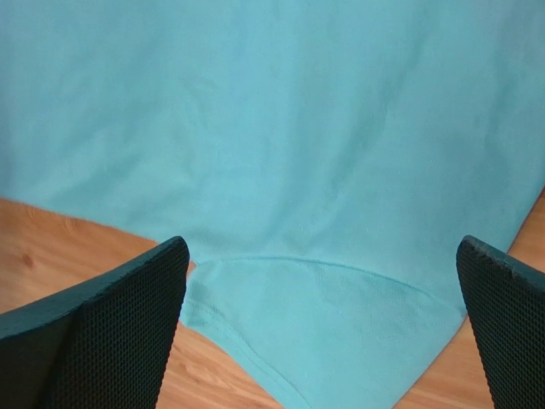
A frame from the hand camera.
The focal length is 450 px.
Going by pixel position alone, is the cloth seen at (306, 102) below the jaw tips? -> No.
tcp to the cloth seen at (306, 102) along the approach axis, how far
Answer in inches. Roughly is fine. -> Looks like 6 inches.
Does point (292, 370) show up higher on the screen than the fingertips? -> No.
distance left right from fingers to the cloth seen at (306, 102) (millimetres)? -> 13 millimetres to the left.
